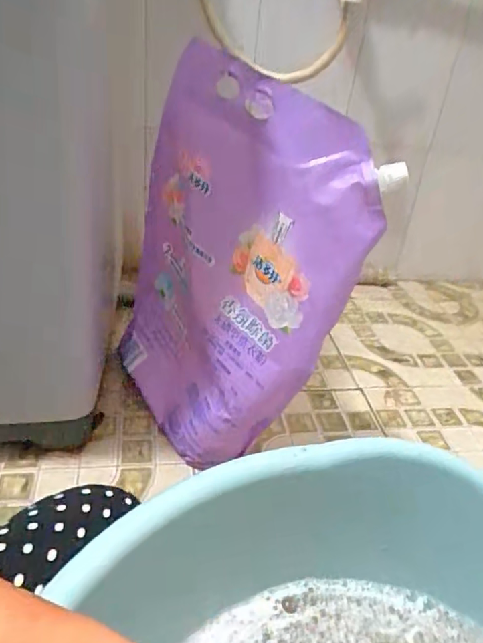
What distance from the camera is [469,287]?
1266mm

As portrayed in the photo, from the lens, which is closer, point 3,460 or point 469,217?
point 3,460

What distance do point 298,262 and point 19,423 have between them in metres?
0.394

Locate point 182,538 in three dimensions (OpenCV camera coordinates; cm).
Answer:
(-5.2, 19.4, 45.6)

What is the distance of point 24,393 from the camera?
0.603 m

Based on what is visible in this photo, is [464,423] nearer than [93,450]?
No

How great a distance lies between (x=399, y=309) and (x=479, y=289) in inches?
11.55

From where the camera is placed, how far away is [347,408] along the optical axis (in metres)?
0.833

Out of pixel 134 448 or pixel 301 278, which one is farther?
pixel 134 448

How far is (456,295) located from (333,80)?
1.917ft

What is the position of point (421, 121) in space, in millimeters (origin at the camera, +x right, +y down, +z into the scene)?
(401, -446, 1134)

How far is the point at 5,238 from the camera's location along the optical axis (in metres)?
0.441

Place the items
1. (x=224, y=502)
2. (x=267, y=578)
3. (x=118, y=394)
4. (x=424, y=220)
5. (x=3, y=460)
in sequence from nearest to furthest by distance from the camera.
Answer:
(x=224, y=502) < (x=267, y=578) < (x=3, y=460) < (x=118, y=394) < (x=424, y=220)

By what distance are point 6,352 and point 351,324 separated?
0.693 m

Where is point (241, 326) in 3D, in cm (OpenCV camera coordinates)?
(0.0, 0.6, 59.6)

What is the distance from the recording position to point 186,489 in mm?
426

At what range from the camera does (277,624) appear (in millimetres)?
488

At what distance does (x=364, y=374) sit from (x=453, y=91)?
2.234 feet

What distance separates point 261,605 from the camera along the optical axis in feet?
1.640

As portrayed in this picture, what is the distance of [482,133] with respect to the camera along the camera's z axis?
1.203 m

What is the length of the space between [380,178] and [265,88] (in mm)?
144

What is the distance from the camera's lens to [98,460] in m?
0.682

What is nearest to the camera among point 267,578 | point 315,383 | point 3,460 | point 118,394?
point 267,578
